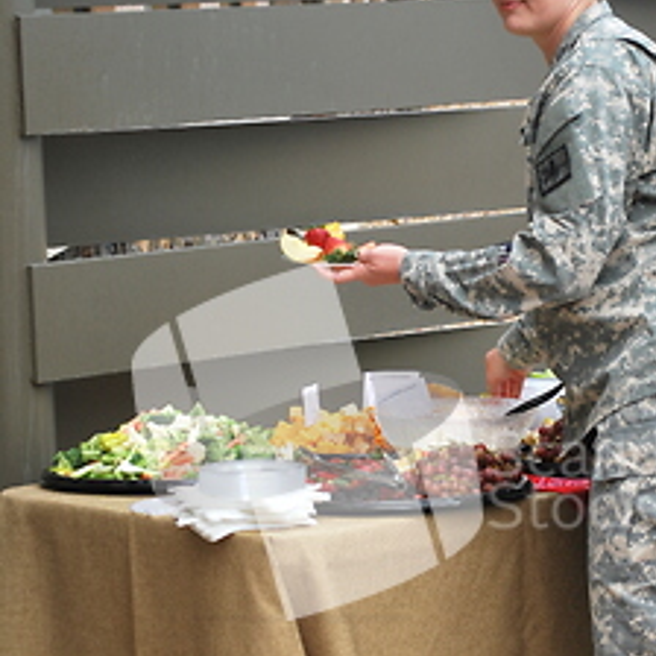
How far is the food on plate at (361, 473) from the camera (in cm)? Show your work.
Edge pixels: (296, 456), (413, 496)
Physical size ≈ 23.3 cm
Apparent size = √((413 - 296)² + (496 - 456)²) = 124 px
Focal length ≈ 3660 px
Distance from the camera = focal length · physical size / apparent size = 3660 · 23.3 / 124 = 687.7 cm
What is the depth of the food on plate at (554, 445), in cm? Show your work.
Edge pixels: (520, 448), (591, 448)
Physical size ≈ 14.4 cm
Apparent size = 591 - 520 = 71 px
Distance from the camera = focal length · physical size / apparent size = 3660 · 14.4 / 71 = 742.3 cm
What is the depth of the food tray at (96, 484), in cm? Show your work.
Edge pixels: (40, 480), (153, 489)
Physical size ≈ 22.0 cm
Apparent size = √((153 - 40)² + (489 - 480)²) = 113 px
Distance from the camera = focal length · physical size / apparent size = 3660 · 22.0 / 113 = 712.6 cm
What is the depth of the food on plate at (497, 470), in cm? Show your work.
Edge pixels: (483, 444), (483, 493)
Physical size ≈ 9.5 cm
Apparent size = 493 - 444 = 49 px
Distance from the camera = focal length · physical size / apparent size = 3660 · 9.5 / 49 = 709.6 cm
